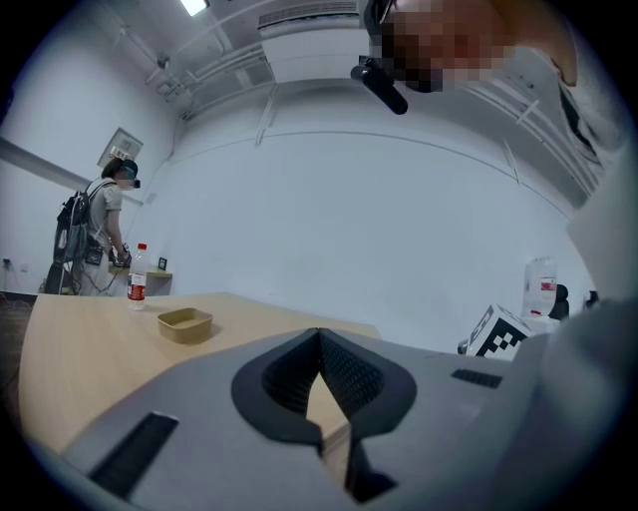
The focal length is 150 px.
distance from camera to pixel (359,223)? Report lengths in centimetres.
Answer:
94.3
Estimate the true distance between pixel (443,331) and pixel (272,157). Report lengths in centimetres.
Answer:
184.5
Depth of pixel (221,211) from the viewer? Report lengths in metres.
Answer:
1.132
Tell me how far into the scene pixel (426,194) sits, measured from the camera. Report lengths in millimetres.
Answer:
900
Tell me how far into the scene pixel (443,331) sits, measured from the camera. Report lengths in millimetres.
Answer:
761
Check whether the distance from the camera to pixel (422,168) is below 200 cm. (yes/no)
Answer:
yes
